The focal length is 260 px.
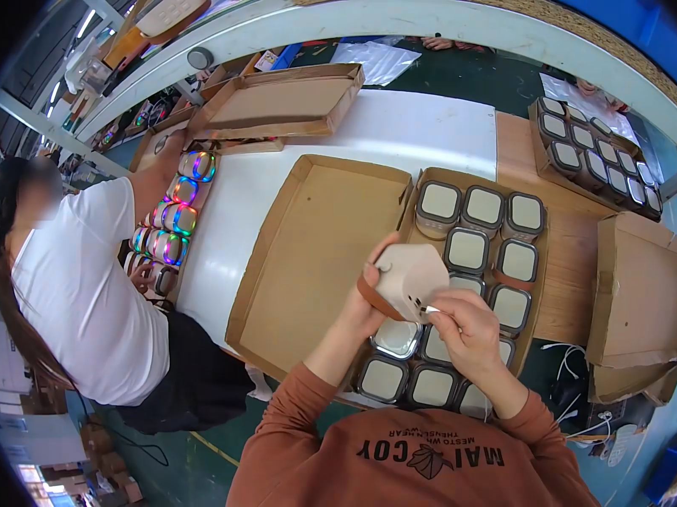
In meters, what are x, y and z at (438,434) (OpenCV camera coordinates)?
(0.121, 0.224, 0.246)

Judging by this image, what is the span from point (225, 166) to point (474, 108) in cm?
78.1

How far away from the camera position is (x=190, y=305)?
68.6 cm

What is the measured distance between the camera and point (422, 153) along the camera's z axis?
597 mm

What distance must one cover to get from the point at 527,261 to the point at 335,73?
707 millimetres

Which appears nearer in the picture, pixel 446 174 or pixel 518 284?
pixel 518 284

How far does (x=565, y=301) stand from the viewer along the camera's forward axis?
40.3cm

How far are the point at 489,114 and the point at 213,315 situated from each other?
97.7cm

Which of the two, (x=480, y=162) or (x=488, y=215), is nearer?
(x=488, y=215)

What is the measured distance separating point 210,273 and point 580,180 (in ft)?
3.401

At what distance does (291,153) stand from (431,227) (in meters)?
0.451

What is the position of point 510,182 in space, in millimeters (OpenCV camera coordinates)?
(407, -178, 506)

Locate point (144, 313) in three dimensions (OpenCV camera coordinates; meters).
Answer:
(-0.407, 0.117, 0.418)

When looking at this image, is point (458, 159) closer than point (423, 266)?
No

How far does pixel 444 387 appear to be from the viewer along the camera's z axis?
396 millimetres

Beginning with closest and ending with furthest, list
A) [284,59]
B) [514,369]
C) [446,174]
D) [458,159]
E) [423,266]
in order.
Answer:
1. [423,266]
2. [514,369]
3. [446,174]
4. [458,159]
5. [284,59]

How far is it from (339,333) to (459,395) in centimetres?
27.0

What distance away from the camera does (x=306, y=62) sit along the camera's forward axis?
0.890m

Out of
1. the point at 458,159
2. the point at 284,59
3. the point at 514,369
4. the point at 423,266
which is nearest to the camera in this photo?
the point at 423,266

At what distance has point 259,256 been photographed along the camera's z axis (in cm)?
61.8

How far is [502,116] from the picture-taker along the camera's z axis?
55.0cm

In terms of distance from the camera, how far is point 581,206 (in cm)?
43.9

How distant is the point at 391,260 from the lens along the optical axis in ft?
1.047
